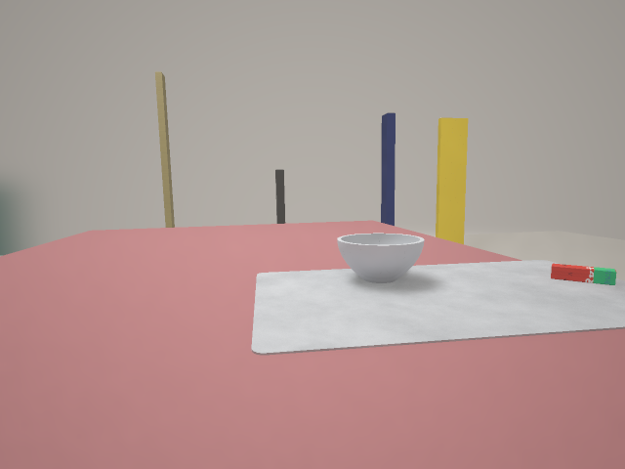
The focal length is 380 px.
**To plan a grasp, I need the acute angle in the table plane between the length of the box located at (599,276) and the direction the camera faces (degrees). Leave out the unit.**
55

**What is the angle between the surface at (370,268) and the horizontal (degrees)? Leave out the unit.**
54

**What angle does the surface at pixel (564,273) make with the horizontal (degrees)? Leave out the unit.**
90

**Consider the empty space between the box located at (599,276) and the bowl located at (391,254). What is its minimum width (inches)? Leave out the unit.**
6.2

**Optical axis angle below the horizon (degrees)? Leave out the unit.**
7

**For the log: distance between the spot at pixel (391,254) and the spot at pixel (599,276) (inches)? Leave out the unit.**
9.6

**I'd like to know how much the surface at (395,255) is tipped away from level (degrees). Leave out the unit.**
73

